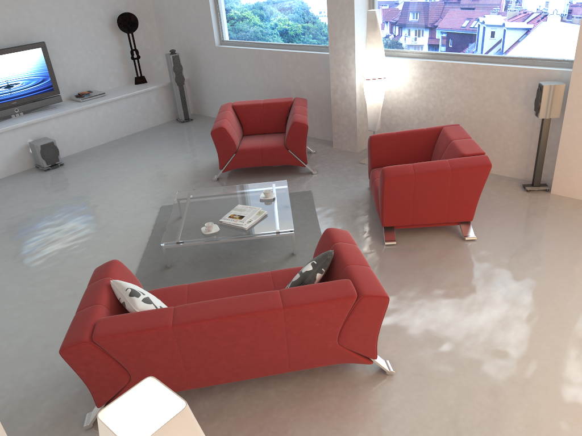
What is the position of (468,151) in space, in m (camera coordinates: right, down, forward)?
(1.56, -0.58, 4.44)

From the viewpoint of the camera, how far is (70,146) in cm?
753

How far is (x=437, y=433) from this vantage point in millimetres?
2792

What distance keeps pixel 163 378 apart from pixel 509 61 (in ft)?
15.0

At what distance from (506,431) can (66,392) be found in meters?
2.70

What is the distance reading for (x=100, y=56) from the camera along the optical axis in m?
8.14

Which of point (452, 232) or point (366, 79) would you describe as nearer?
point (452, 232)

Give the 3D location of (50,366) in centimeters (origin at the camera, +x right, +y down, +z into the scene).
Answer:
(-168, 104, 352)

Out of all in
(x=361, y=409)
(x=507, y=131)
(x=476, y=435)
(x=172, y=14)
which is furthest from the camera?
(x=172, y=14)

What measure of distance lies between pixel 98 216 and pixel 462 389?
4.21m

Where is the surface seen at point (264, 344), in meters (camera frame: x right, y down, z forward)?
(-0.15, 0.72, 2.86)

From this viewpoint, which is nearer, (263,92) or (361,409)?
(361,409)

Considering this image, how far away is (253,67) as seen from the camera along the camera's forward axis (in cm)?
758

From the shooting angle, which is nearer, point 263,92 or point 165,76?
point 263,92

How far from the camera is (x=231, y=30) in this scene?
305 inches

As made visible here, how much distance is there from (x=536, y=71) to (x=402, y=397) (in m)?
3.67

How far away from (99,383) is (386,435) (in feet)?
5.34

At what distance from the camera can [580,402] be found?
2.89 meters

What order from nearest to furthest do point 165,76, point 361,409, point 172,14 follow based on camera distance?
1. point 361,409
2. point 172,14
3. point 165,76

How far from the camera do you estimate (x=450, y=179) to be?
4.32m

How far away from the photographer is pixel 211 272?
439 cm

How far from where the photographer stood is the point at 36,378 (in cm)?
342

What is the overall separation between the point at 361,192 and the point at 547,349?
2.72 meters
